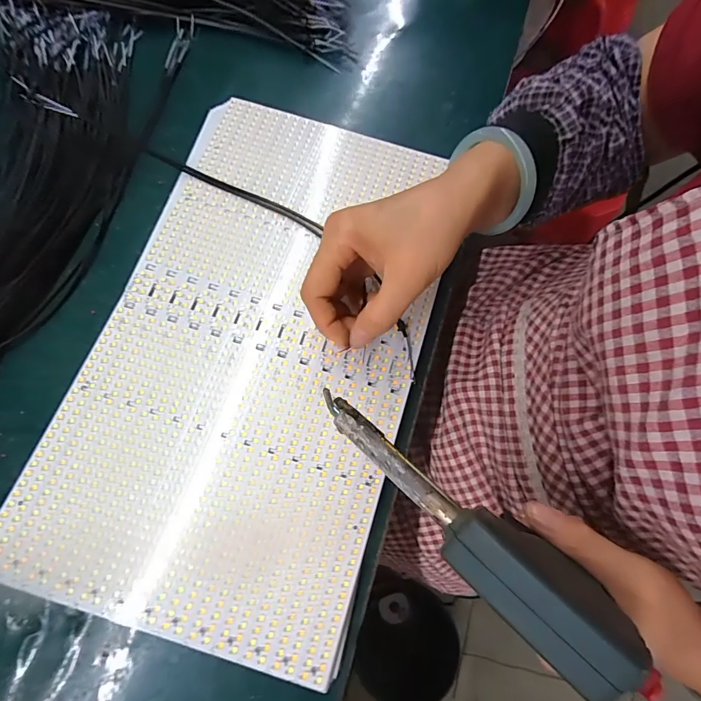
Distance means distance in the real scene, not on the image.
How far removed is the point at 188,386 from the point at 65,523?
0.381 ft

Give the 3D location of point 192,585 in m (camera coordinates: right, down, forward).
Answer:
(-0.101, 0.150, 0.226)

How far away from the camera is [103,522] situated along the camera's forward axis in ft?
0.775

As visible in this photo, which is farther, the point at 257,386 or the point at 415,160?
the point at 415,160

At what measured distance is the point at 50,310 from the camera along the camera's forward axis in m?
0.306

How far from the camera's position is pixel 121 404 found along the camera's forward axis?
0.267 m

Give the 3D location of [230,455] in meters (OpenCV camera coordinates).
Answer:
(-0.084, 0.075, 0.258)

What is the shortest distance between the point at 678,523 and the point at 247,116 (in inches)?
17.25

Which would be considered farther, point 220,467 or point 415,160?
point 415,160

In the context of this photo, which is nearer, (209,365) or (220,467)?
(220,467)

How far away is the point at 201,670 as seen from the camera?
0.744ft

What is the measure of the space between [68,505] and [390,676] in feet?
2.431

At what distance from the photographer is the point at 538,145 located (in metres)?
0.276

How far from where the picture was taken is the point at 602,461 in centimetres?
27.1

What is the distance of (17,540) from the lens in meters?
0.229

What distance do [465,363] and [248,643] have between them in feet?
0.927

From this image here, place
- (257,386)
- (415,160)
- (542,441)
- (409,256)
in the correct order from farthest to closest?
(415,160) → (542,441) → (257,386) → (409,256)

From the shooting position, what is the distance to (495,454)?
0.331 m

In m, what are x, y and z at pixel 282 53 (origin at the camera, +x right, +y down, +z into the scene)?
(-0.073, -0.311, 0.428)

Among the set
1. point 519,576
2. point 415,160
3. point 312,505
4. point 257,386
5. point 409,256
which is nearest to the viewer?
point 519,576

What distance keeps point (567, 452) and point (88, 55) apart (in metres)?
0.582

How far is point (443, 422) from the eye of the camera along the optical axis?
1.159 feet

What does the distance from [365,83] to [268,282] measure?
26.7 cm
